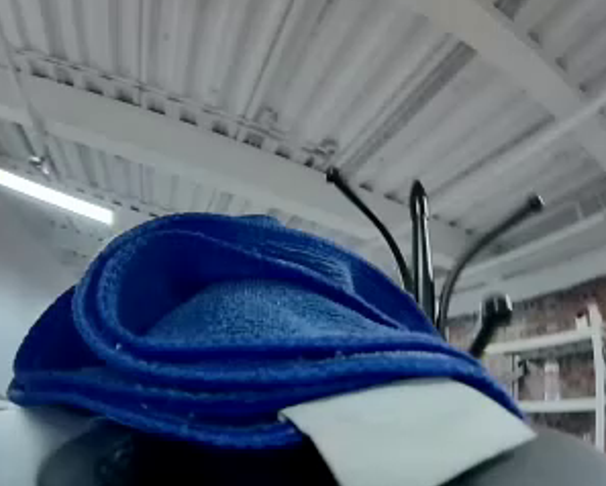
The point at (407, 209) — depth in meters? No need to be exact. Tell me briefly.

The depth is 2.5 m.

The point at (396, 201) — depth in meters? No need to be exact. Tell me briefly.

The depth is 2.5 m.

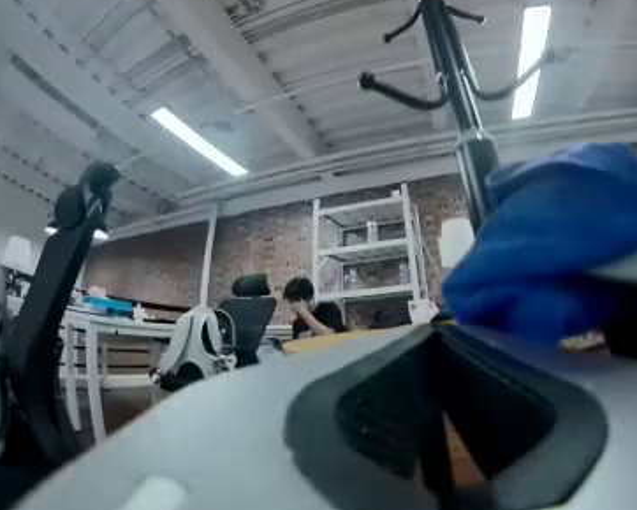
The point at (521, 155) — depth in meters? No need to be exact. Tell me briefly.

The depth is 2.1 m.

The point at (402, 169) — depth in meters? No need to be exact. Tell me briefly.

The depth is 2.9 m.

